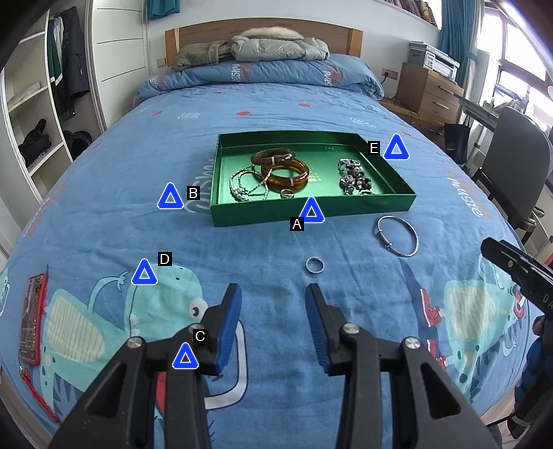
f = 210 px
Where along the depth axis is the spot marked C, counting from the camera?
60 mm
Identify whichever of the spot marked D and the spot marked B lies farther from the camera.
the spot marked B
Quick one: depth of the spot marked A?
260 mm
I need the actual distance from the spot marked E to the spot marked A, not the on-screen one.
432 mm
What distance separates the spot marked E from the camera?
487 mm
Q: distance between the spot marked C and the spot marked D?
194 mm
